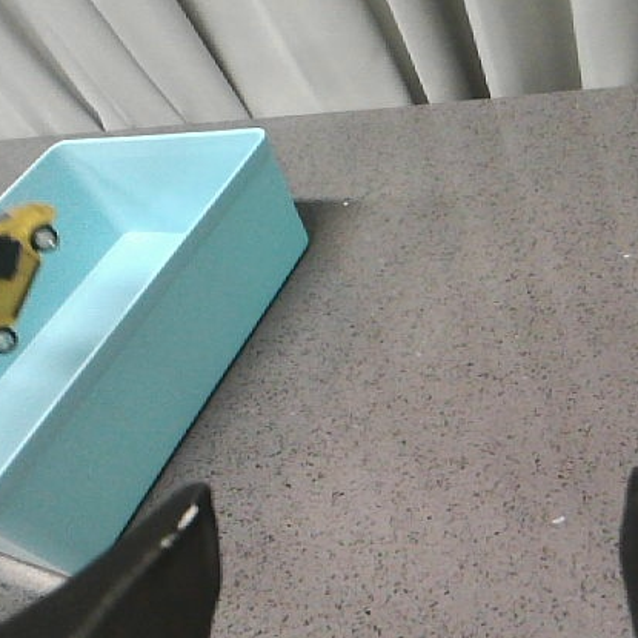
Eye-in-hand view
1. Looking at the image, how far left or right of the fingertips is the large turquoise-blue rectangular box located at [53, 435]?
Approximately 0.202m left.
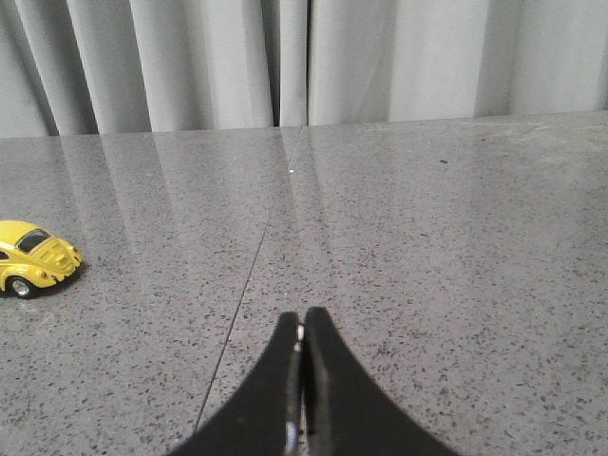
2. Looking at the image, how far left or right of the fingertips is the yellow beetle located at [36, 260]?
Approximately 0.176m left.
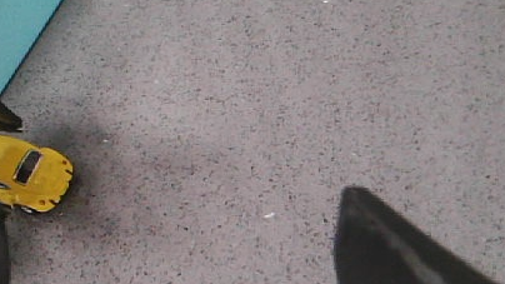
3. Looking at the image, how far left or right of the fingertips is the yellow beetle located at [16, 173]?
Approximately 0.109m left.
